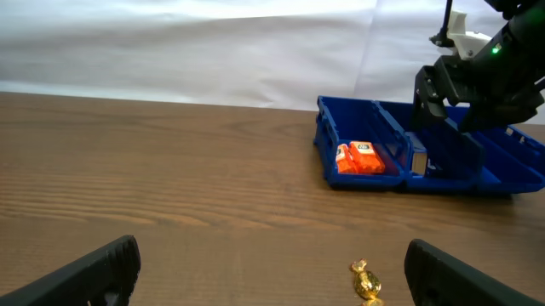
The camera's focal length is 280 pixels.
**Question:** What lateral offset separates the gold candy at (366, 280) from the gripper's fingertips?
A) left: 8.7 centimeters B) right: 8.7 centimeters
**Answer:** B

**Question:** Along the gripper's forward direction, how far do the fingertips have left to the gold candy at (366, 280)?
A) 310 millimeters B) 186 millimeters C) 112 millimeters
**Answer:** C

